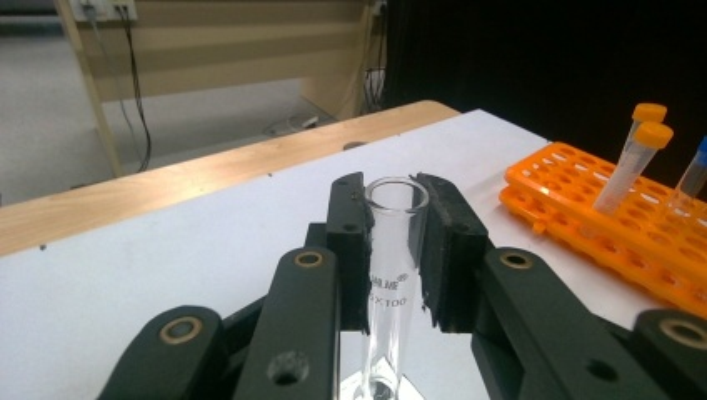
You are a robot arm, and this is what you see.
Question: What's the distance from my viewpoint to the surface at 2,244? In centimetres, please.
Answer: 30.4 centimetres

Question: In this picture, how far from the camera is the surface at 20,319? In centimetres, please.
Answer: 23.0 centimetres

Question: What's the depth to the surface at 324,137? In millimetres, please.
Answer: 519 millimetres

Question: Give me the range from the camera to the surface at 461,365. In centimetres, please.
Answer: 23.8 centimetres

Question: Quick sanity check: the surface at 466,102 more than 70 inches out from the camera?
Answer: No

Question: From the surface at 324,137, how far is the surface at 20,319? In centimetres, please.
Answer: 37.5 centimetres

